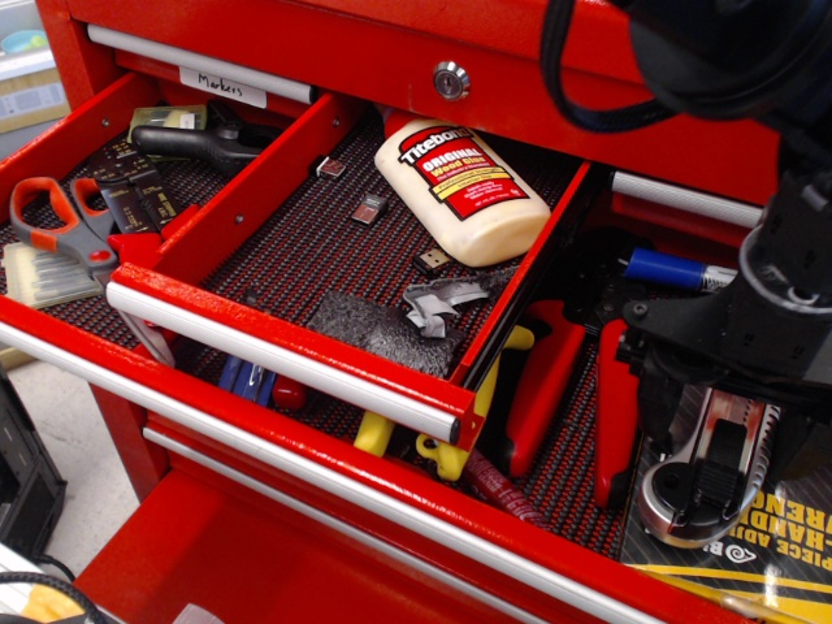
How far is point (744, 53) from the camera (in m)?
0.142
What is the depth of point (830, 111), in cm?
17.3
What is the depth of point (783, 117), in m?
0.172
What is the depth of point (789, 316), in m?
0.243
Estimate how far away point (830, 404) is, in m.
0.290
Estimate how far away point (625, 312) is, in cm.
29.8
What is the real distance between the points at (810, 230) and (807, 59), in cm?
10.2
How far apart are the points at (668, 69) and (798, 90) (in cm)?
2.4
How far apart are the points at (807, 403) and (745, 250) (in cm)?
7.7
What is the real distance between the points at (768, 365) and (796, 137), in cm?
12.3
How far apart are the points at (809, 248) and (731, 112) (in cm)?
9.9
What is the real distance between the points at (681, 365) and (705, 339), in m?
0.019
